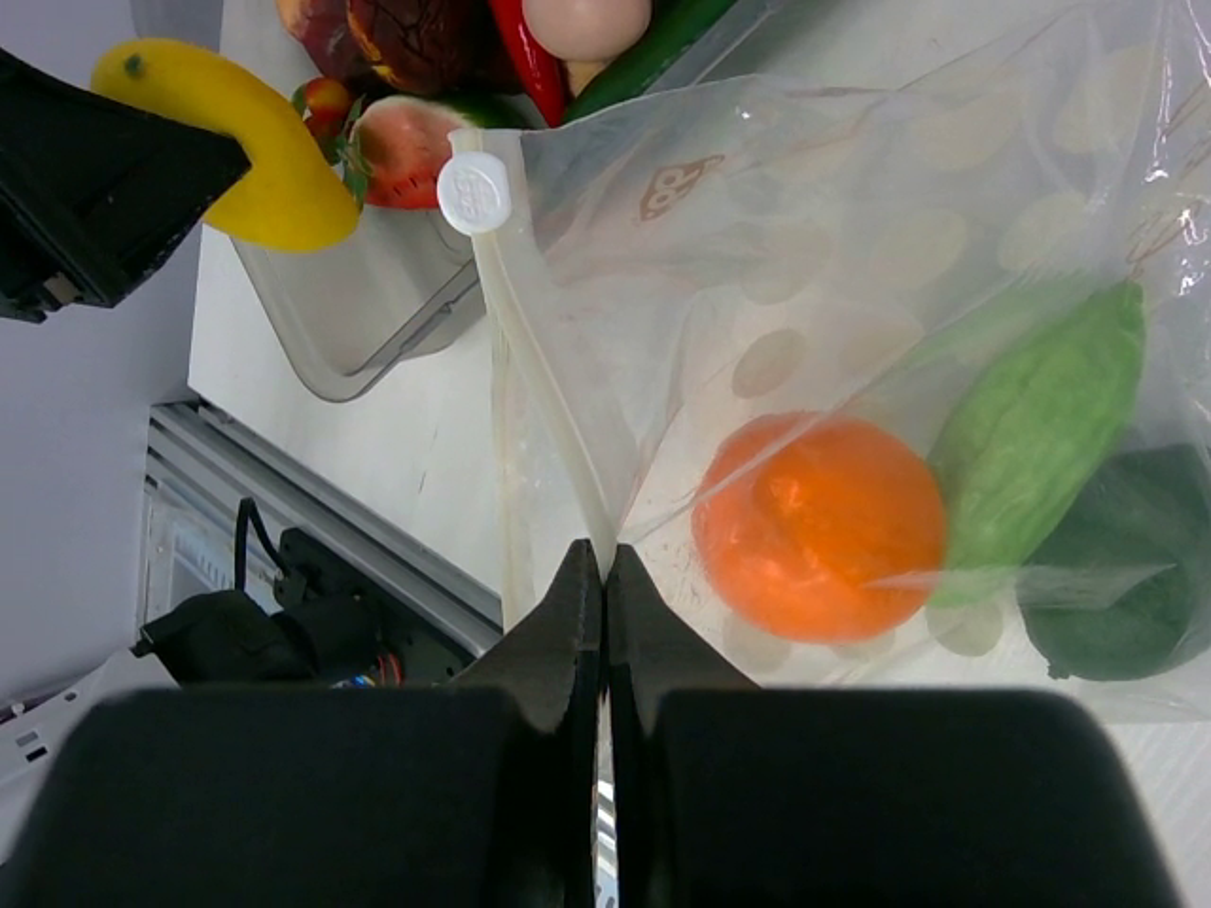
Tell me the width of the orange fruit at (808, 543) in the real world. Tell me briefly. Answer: Just about 0.082 meters.
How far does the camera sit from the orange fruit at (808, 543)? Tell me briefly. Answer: It's roughly 0.238 meters from the lens.
